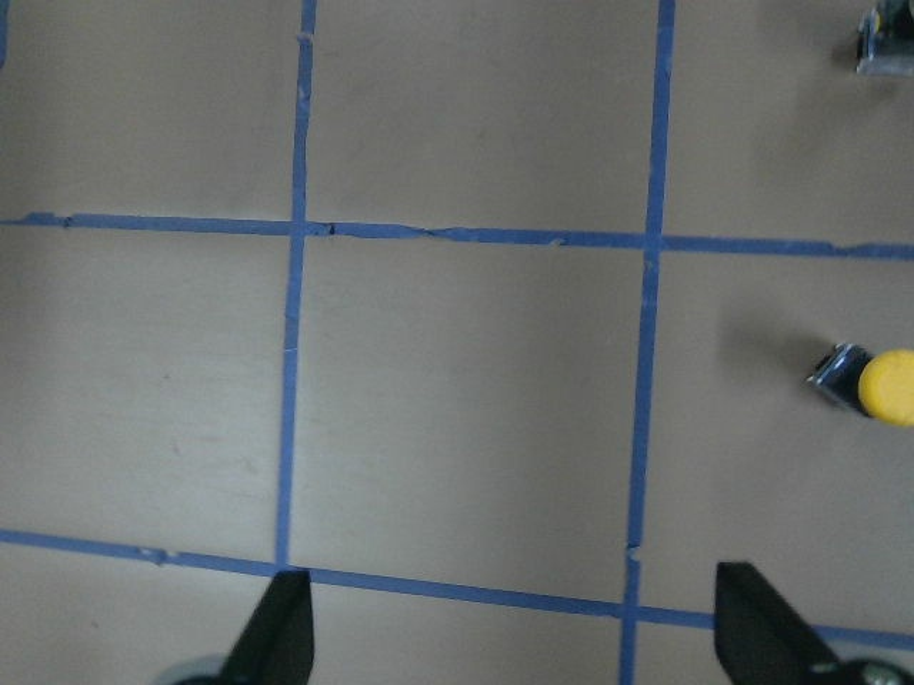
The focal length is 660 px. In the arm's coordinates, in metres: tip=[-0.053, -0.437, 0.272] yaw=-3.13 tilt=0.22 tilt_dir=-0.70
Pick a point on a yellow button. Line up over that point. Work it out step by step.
Yellow button: pixel (887, 378)
Going straight down, the gripper lands at: (551, 450)
Gap right in the picture ≈ 0.172 m
Gap up in the picture ≈ 0.045 m
Picture right, in the arm's axes = (cos(yaw), sin(yaw)) = (cos(-3.13), sin(-3.13)) = (-1.000, -0.012)
Picture up, in the arm's axes = (-sin(yaw), cos(yaw)) = (0.012, -1.000)
Move = gap right × picture right + gap up × picture up = 0.172 × (-1.000, -0.012) + 0.045 × (0.012, -1.000) = (-0.171, -0.047) m
Target = tip + move = (-0.053, -0.437) + (-0.171, -0.047) = (-0.224, -0.484) m
Length of the move = √((-0.171)² + (-0.047)²) = 0.177 m
Lined up to begin with (within 0.02 m)? 0.177 ≥ 0.02, so no
